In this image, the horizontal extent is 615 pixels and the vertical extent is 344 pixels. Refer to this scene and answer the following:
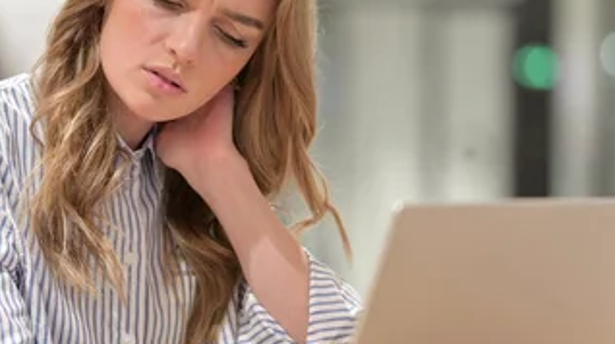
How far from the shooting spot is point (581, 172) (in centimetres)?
1190

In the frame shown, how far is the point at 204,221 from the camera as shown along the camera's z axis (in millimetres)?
2199

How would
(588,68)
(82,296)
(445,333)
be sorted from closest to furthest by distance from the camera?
(445,333) < (82,296) < (588,68)

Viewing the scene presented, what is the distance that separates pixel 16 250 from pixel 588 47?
10.1 metres

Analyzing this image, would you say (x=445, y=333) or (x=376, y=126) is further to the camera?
(x=376, y=126)

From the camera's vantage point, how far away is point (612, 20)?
1179 cm

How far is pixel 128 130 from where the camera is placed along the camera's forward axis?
7.06ft

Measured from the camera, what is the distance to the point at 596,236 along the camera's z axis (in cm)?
163

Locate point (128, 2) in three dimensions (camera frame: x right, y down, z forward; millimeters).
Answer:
(-189, -179, 2019)

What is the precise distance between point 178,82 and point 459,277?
568 millimetres

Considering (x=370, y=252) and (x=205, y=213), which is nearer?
(x=205, y=213)

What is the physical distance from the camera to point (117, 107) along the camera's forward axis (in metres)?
2.14

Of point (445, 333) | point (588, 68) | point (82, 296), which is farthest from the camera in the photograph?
point (588, 68)

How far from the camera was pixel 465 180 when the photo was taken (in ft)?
39.9

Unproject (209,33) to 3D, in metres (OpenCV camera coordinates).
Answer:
(-0.10, -0.14, 2.00)

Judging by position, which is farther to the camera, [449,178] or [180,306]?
[449,178]

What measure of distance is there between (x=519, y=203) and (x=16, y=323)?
1.82 feet

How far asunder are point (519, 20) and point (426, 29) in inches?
23.0

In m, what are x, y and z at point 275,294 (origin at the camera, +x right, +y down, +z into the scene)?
(-0.04, 0.14, 2.15)

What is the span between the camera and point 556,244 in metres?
1.59

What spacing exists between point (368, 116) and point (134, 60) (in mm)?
10224

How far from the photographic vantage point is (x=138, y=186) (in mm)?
2150

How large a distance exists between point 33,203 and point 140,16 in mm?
226
